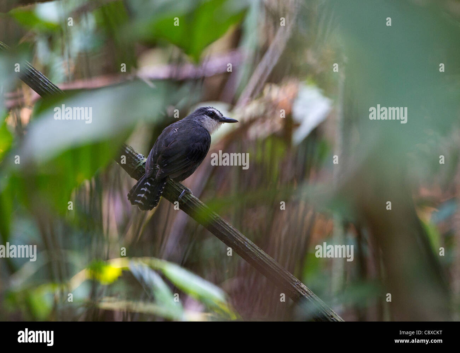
Prompt: Tell me how wide the large blurred leaf at x=81, y=139 is. I need it in inches. Roughly is fine.
Response: 3 in

Prompt: Tell me how wide the bird at x=176, y=155 is. I need it in inches. Roughly is fine.
Response: 2 in

Prompt: From where this photo was taken, how far away is the large blurred leaf at x=81, y=139? I need it in inches. Roughly is fine.
Response: 19 in

